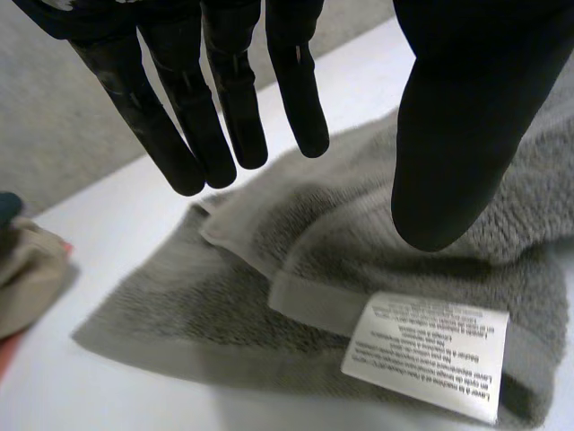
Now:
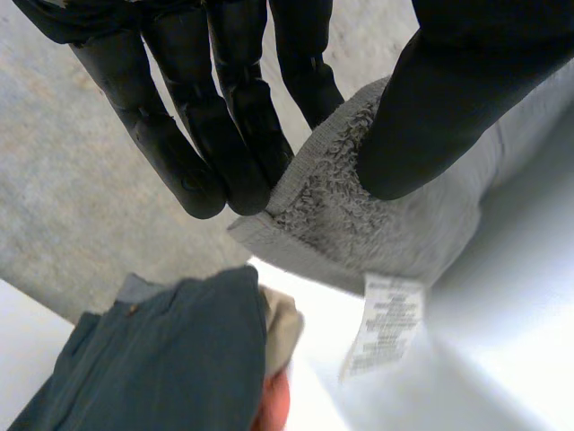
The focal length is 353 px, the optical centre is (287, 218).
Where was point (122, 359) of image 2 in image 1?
out of view
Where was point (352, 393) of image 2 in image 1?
[69, 384]
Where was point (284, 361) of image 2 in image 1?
[21, 326]
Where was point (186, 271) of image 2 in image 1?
out of view
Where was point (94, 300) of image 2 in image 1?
out of view
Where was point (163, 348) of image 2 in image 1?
out of view
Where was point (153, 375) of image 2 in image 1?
out of view
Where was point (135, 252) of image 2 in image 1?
out of view
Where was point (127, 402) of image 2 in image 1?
out of view
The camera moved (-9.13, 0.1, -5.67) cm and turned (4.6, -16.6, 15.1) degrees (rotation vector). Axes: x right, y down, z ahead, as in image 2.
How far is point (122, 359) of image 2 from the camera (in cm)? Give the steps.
Same point in image 1: out of view, so can't triangulate
Depth by eye: about 31.9 cm
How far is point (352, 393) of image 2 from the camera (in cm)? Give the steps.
Same point in image 1: (69, 384)
Lens distortion: small
Without the rotation = (69, 384) rotated by (-4.6, 16.6, -15.1) degrees = (233, 436)
Disparity in x = 233 - 352 = -119 px
Pixels from centre = 233 - 287 = -54 px
Depth = (focal length * move right - pixels from centre * move ahead) / disparity = (353 * (-9.13) - (-54) * (-5.67)) / (-119) = (-3222.89 - 306.18) / (-119) = -3529.07 / (-119) = 29.7 cm
